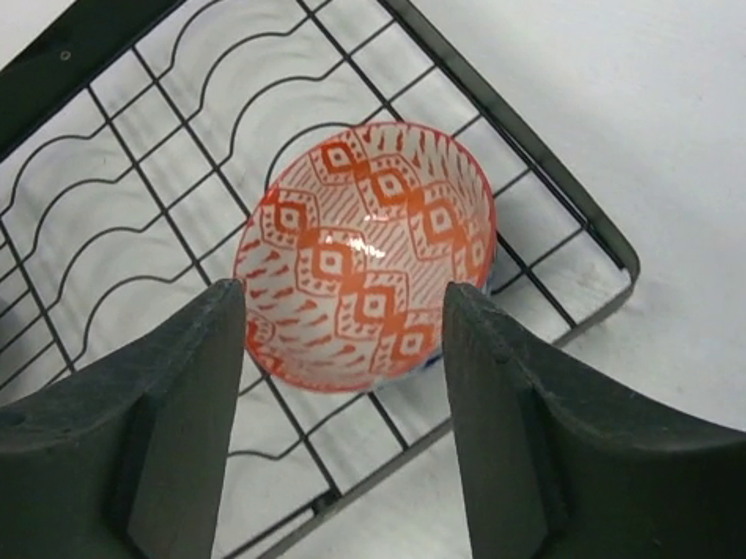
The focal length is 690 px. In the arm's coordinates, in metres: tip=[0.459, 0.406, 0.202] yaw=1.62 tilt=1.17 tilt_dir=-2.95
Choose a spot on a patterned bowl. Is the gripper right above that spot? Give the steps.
Patterned bowl: at (372, 221)
Going straight down, the gripper lands at: (473, 354)
Error right in the image ≈ -0.030 m
Error up in the image ≈ 0.053 m
Image right, in the arm's axes = (cos(yaw), sin(yaw)) = (cos(1.62), sin(1.62)) = (-0.049, 0.999)
Image up, in the arm's axes = (-sin(yaw), cos(yaw)) = (-0.999, -0.049)
Move = error right × image right + error up × image up = -0.030 × (-0.049, 0.999) + 0.053 × (-0.999, -0.049) = (-0.051, -0.033) m
New position = tip + move = (0.459, 0.406) + (-0.051, -0.033) = (0.408, 0.373) m
Length of the move = √((-0.051)² + (-0.033)²) = 0.061 m
Lined up (within 0.02 m)? 0.061 ≥ 0.02, so no
